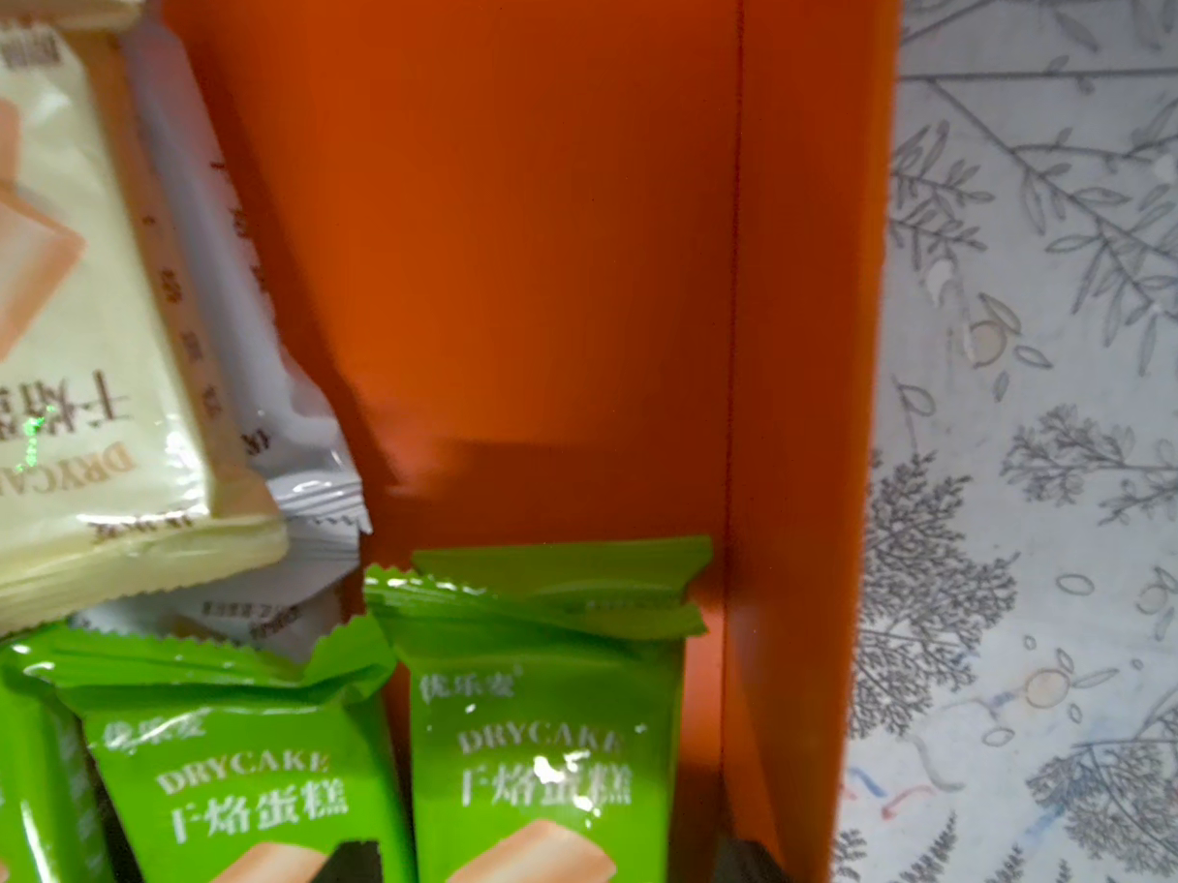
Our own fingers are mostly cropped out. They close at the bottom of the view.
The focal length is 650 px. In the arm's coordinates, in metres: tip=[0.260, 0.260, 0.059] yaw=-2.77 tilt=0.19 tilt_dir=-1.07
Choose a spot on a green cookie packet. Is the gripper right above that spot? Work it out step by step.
Green cookie packet: pixel (540, 636)
Going straight down, the gripper lands at: (553, 804)
Error right in the image ≈ -0.003 m
Error up in the image ≈ 0.027 m
Image right, in the arm's axes = (cos(yaw), sin(yaw)) = (cos(-2.77), sin(-2.77)) = (-0.932, -0.363)
Image up, in the arm's axes = (-sin(yaw), cos(yaw)) = (0.363, -0.932)
Move = error right × image right + error up × image up = -0.003 × (-0.932, -0.363) + 0.027 × (0.363, -0.932) = (0.013, -0.024) m
Goal = tip + move = (0.260, 0.260) + (0.013, -0.024) = (0.273, 0.236) m
Length of the move = √(0.013² + (-0.024)²) = 0.027 m
Lined up (within 0.02 m)? 0.027 ≥ 0.02, so no
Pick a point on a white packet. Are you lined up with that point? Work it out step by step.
White packet: pixel (268, 608)
Going straight down, the gripper lands at: (553, 804)
Error right in the image ≈ -0.050 m
Error up in the image ≈ 0.028 m
Image right, in the arm's axes = (cos(yaw), sin(yaw)) = (cos(-2.77), sin(-2.77)) = (-0.932, -0.363)
Image up, in the arm's axes = (-sin(yaw), cos(yaw)) = (0.363, -0.932)
Move = error right × image right + error up × image up = -0.050 × (-0.932, -0.363) + 0.028 × (0.363, -0.932) = (0.057, -0.008) m
Goal = tip + move = (0.260, 0.260) + (0.057, -0.008) = (0.317, 0.252) m
Length of the move = √(0.057² + (-0.008)²) = 0.058 m
Lined up (within 0.02 m)? 0.058 ≥ 0.02, so no
